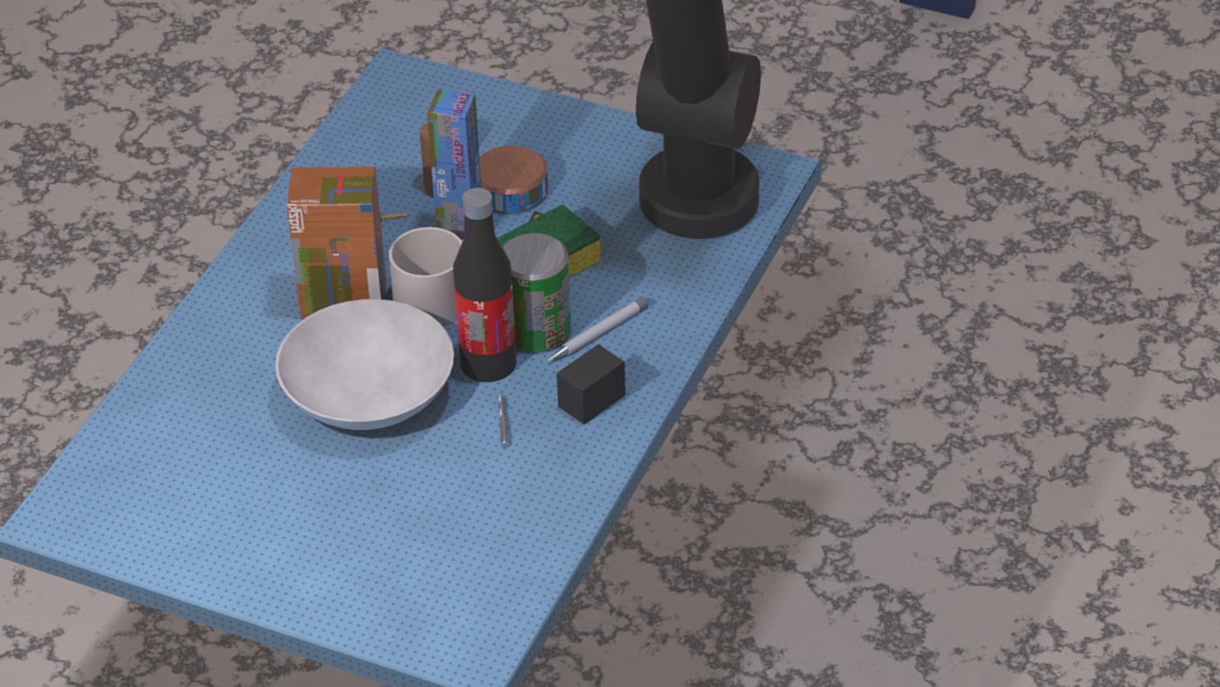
How far into the scene is the can located at (514, 178), counting from the camera? No need to be exact. Spell it out.
Answer: Eleven feet.
How far does the mug located at (425, 271) lie from the point of view of this shot? No need to be exact. Spell it out.
Answer: Eleven feet.
ok so the spot at pixel (1097, 461) and the spot at pixel (299, 284), which one is further away from the camera in this shot
Answer: The spot at pixel (1097, 461).
Between the spot at pixel (118, 600) and the spot at pixel (442, 289), which is further from where the shot was taken?
Answer: The spot at pixel (118, 600).
Identify the one closer to the camera: the spot at pixel (545, 490) or the spot at pixel (473, 81).
Answer: The spot at pixel (545, 490).
